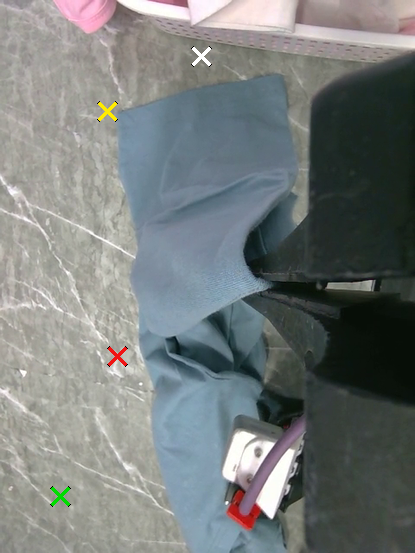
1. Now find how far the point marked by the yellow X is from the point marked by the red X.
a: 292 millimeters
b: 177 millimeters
a
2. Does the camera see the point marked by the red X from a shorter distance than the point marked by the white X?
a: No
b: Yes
a
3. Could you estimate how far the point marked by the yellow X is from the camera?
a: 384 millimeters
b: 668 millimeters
a
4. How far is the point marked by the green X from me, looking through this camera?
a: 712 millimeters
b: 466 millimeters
b
